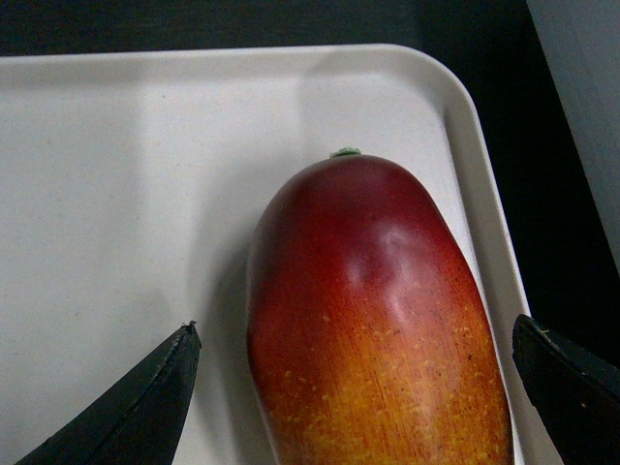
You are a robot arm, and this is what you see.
(1) Let me know the depth of the mango.
Solution: Somewhere near 7.5cm.
(2) For pointing straight at the mango, is the needed shift up or down in the camera frame?
Solution: Shift up.
